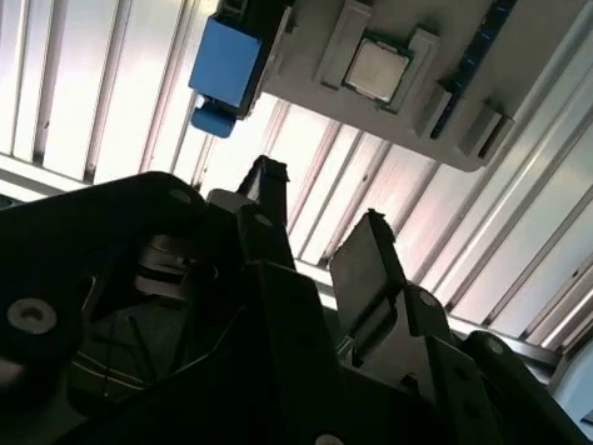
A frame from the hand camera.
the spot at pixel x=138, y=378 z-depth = 62.9in.
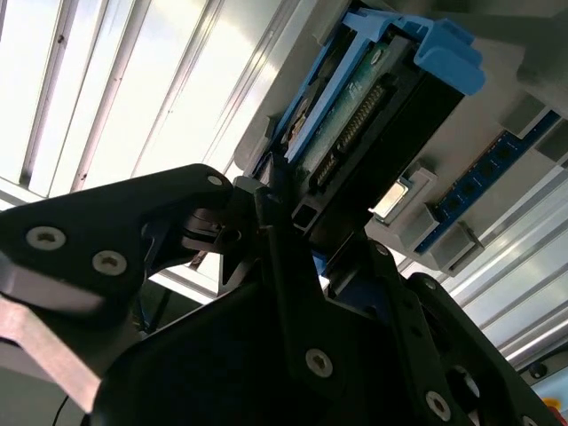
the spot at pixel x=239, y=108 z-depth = 10.0in.
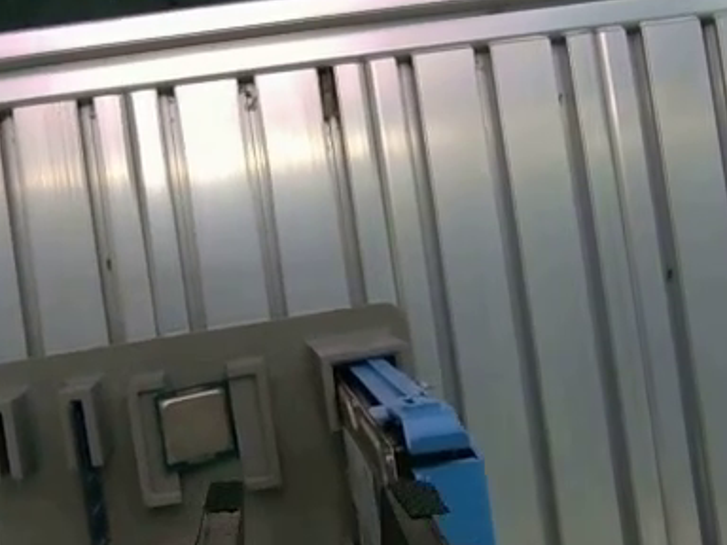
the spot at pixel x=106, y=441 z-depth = 13.3in.
